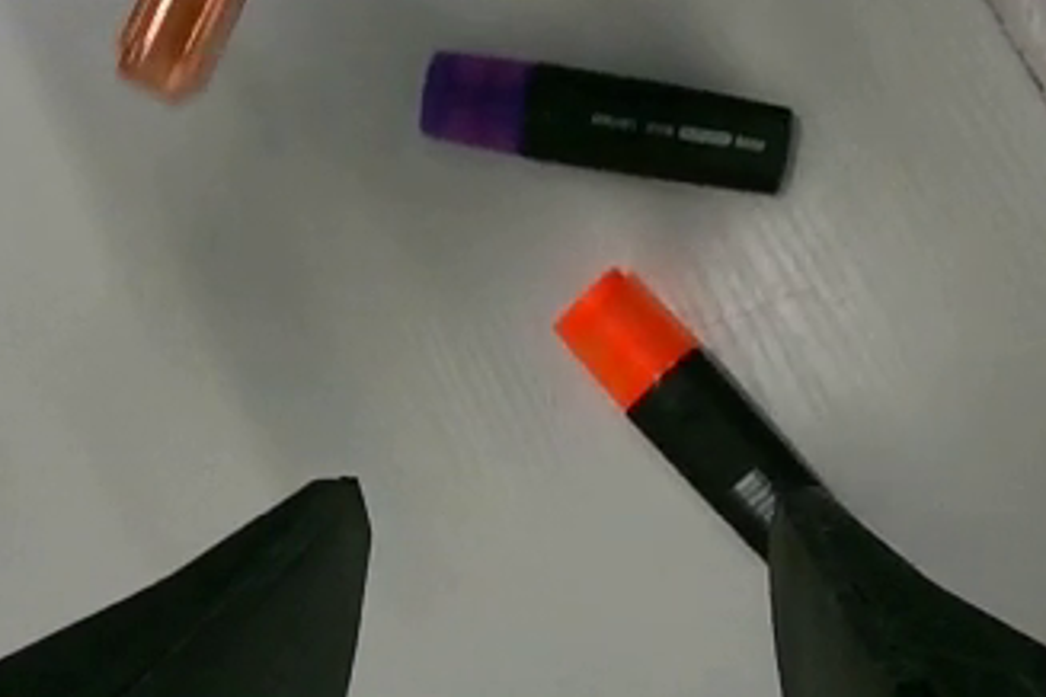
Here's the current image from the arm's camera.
the purple-ended highlighter @ [554, 113] tip-to-tip length (centimeters) ... 10.7
estimated width of the purple-ended highlighter @ [554, 113] (centimeters) ... 2.4
distance from the purple-ended highlighter @ [554, 113] to the orange-ended highlighter @ [625, 337] (centimeters) ... 6.5
the orange-ended highlighter @ [625, 337] depth estimate (centimeters) ... 34.1
